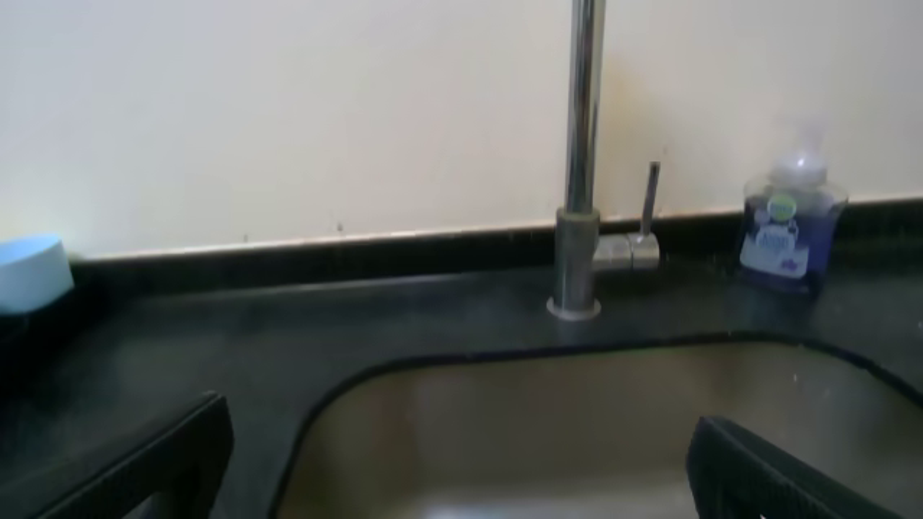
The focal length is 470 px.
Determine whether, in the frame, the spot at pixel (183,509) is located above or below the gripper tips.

Below.

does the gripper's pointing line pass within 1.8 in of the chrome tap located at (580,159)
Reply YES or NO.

NO.

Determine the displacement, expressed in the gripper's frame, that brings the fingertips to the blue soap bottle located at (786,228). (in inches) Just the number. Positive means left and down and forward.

[-11.3, 3.7, 12.7]

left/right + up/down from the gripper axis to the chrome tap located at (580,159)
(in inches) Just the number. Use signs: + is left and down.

[-3.6, 1.1]

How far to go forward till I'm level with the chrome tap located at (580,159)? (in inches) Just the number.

11.9

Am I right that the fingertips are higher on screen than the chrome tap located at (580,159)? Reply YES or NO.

NO.

